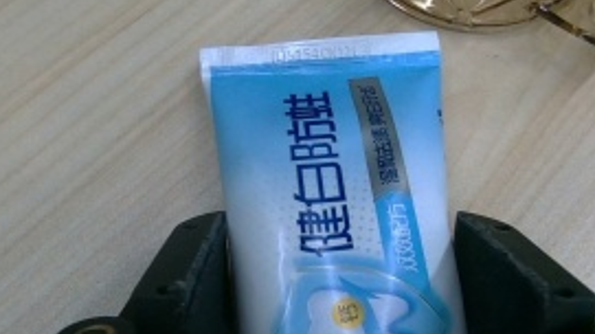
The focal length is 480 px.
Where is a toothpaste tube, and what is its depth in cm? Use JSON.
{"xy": [326, 104], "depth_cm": 10.7}
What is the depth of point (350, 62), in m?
0.113
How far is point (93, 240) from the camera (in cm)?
11.4
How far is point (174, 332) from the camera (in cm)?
6.7
